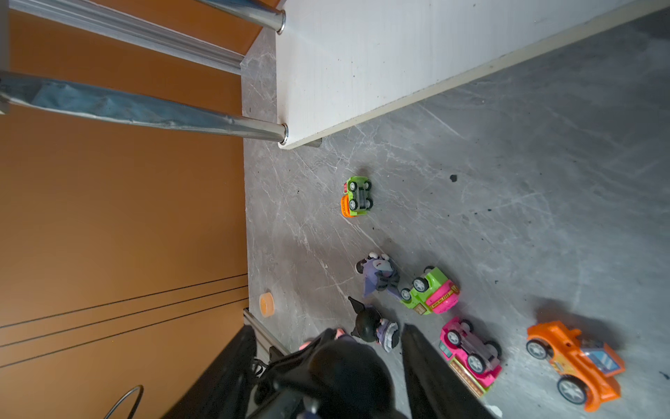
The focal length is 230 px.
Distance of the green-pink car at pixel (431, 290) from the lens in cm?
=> About 22.0 cm
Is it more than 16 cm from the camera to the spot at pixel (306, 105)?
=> Yes
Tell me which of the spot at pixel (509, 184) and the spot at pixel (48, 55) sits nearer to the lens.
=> The spot at pixel (509, 184)
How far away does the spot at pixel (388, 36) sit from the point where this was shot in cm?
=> About 20.3 cm
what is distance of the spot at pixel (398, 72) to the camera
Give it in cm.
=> About 19.6 cm
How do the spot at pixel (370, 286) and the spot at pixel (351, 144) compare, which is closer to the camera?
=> The spot at pixel (370, 286)
